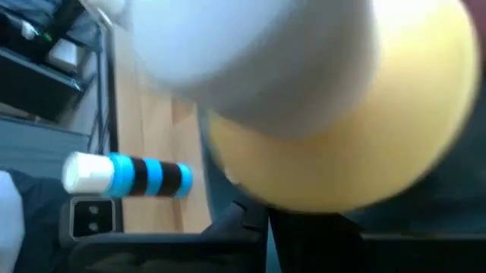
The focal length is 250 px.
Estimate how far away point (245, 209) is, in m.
0.069
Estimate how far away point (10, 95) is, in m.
2.143
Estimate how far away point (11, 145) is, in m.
1.973
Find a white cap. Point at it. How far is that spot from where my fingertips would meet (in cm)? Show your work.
Where the fingertips would meet: at (271, 178), depth ~ 10.9 cm
White cap: at (88, 170), depth ~ 16.6 cm
Forward = object depth - fingertip depth = 16.6 - 10.9 = 5.7 cm
Right of the fingertips ~ -11.9 cm
Down from the fingertips ~ 0.4 cm
Distance = sqrt(forward**2 + right**2 + down**2) = sqrt(5.7**2 + (-11.9)**2 + 0.4**2) = 13.2 cm
